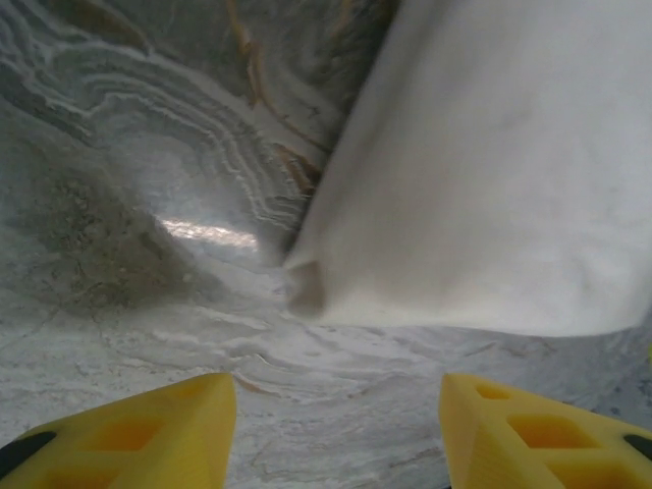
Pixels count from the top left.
### Checking: how far is the cream-white t-shirt at pixel (489,183) from my camera right now?
The z-distance from the camera to the cream-white t-shirt at pixel (489,183) is 99 mm.

### Checking: how far is the spot at pixel (95,324) from my camera right now?
The z-distance from the camera to the spot at pixel (95,324) is 93 mm.

### Checking: how far is the spot at pixel (39,383) from my camera right now?
The z-distance from the camera to the spot at pixel (39,383) is 96 mm.

### Checking: how far is the spot at pixel (454,45) from my camera right now?
The z-distance from the camera to the spot at pixel (454,45) is 82 mm.

### Checking: how far is the spot at pixel (416,379) from my camera right now?
The z-distance from the camera to the spot at pixel (416,379) is 202 mm.

